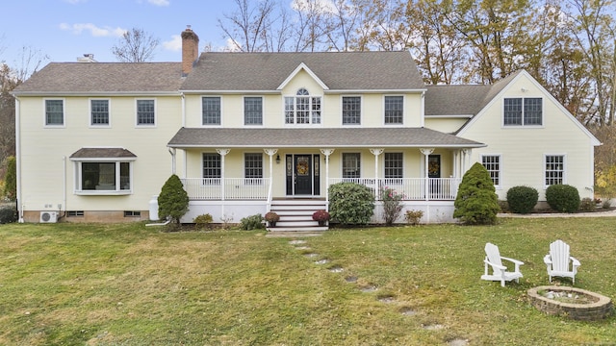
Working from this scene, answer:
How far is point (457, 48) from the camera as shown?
97.9ft

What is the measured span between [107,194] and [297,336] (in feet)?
49.3

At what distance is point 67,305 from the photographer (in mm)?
7086

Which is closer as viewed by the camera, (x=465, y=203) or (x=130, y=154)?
(x=465, y=203)

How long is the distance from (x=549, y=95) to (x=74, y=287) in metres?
21.0

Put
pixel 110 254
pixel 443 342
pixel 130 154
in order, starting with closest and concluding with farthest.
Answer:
pixel 443 342 → pixel 110 254 → pixel 130 154

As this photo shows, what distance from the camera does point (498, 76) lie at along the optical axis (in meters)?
29.0

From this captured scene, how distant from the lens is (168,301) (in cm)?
713

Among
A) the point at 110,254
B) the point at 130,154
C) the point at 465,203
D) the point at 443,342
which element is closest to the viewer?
the point at 443,342

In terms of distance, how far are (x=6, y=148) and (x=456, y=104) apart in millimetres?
35460

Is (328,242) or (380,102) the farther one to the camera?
(380,102)

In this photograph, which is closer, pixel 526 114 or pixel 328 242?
pixel 328 242

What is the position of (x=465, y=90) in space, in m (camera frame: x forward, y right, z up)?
(20.14, 9.21, 4.81)

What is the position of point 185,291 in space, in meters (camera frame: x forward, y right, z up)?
(7.62, -2.71, -2.63)

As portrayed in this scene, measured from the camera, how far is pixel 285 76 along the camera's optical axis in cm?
1816

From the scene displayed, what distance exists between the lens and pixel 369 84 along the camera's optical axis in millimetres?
17531

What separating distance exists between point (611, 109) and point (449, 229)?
85.6 ft

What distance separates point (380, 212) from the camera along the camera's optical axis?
49.6 ft

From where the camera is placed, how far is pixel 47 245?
480 inches

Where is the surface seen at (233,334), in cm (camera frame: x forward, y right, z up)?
(561, -121, -264)

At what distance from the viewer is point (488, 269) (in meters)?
8.42

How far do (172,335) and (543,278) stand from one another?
778 cm

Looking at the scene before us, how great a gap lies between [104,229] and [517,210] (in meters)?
19.3
